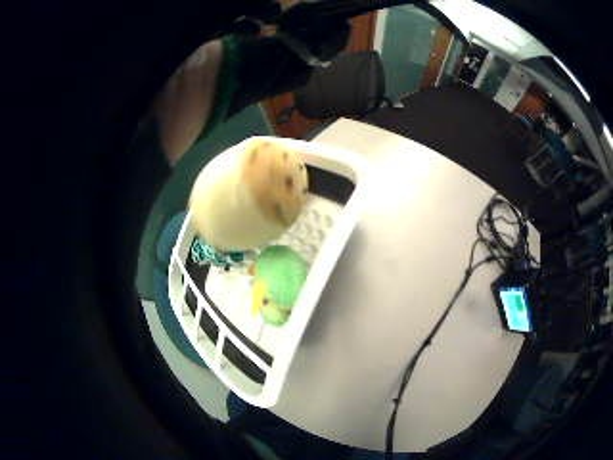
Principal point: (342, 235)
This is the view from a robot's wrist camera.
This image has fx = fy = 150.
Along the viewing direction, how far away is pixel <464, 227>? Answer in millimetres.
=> 264 millimetres
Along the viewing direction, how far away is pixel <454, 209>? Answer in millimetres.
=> 281 millimetres
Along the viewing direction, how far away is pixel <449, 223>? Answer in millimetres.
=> 271 millimetres
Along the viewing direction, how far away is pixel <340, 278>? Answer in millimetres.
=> 254 millimetres
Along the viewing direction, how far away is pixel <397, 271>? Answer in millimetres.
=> 251 millimetres
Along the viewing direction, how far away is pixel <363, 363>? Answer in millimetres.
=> 192 millimetres
